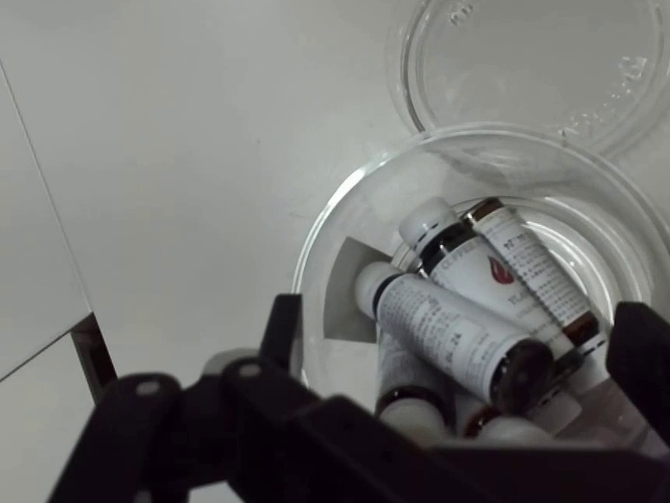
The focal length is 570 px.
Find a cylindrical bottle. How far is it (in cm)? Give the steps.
Position in the image: (464, 267)
Edge pixels: (410, 214), (572, 370)
Size in the image = √((572 - 410)² + (370 - 214)²) = 225 px
True size ≈ 7.9 cm
Depth = focal length · true size / size in the image = 570 · 7.9 / 225 = 20.0 cm
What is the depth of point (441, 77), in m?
0.264
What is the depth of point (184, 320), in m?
0.301
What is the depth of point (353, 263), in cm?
21.9
